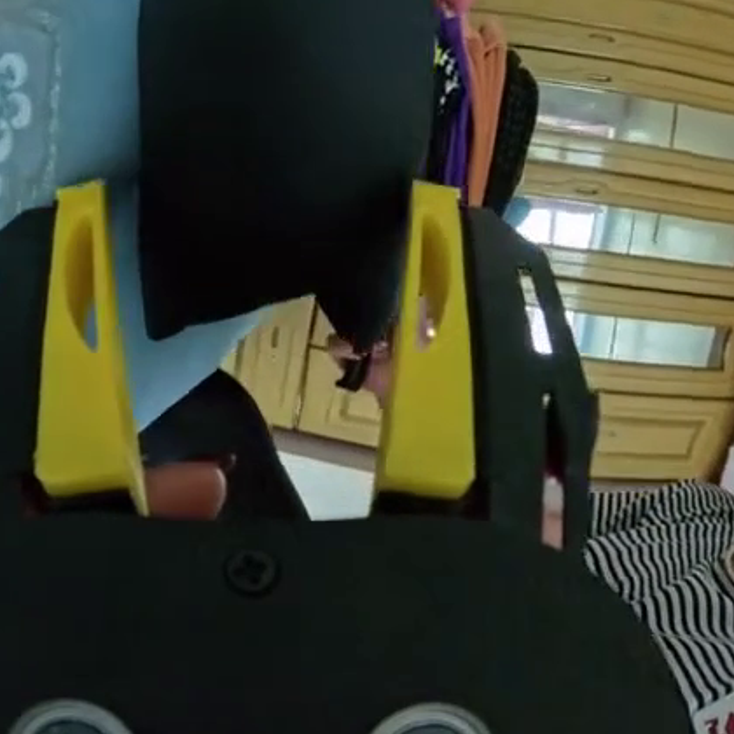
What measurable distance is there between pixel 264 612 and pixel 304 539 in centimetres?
1.0

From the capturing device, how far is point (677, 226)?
1859 mm

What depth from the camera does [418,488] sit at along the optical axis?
0.245 ft

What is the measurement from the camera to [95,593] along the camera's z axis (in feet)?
0.165

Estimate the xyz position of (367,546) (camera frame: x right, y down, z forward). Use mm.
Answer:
(1, 22, 60)

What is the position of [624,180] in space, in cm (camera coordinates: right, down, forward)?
(109.1, -66.4, 181.1)

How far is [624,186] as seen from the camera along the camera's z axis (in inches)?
71.63

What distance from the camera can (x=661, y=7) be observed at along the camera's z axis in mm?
1435

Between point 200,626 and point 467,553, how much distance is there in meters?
0.032

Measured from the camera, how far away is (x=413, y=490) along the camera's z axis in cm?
7.5

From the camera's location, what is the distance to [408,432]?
78 mm

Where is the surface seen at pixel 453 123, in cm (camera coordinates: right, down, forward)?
(16.3, -40.0, 76.9)

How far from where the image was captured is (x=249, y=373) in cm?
218.5

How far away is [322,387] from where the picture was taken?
2142mm
